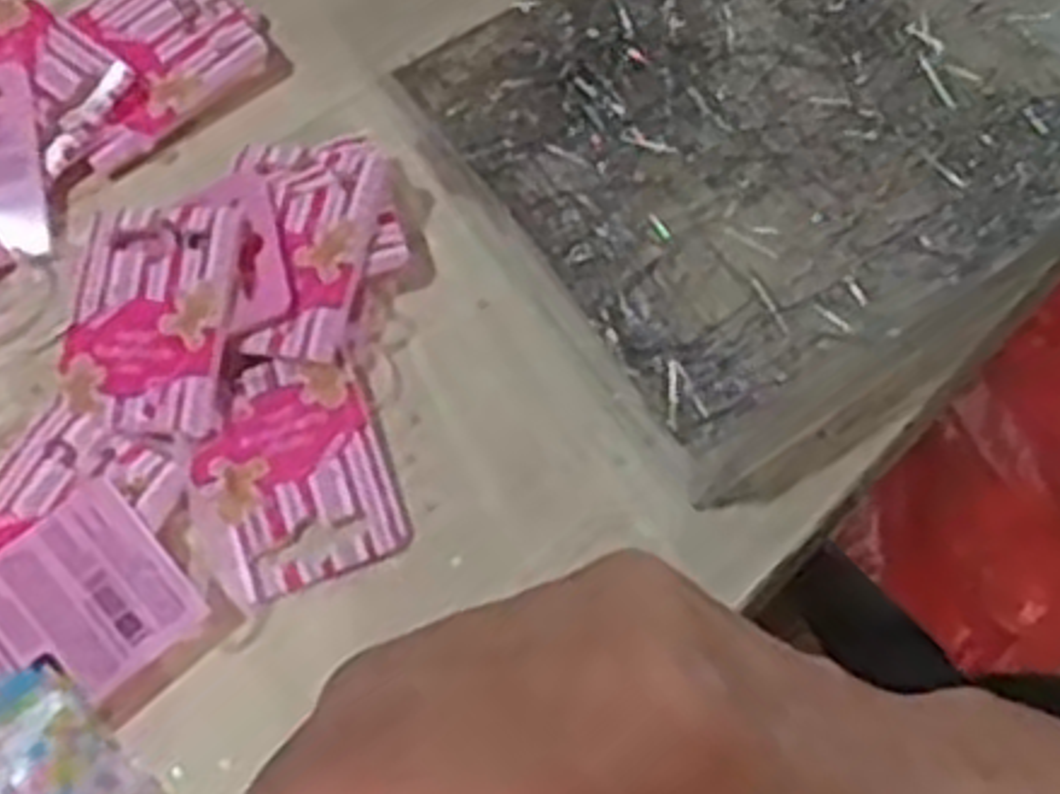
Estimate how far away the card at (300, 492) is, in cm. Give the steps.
Endpoints: (191, 524), (391, 453)
Real size ≈ 5.4 cm
Size in pixels = √((391 - 191)² + (524 - 453)²) = 212 px
Focal length ≈ 1490 px
Depth = focal length · real size / size in pixels = 1490 · 5.4 / 212 = 38.0 cm
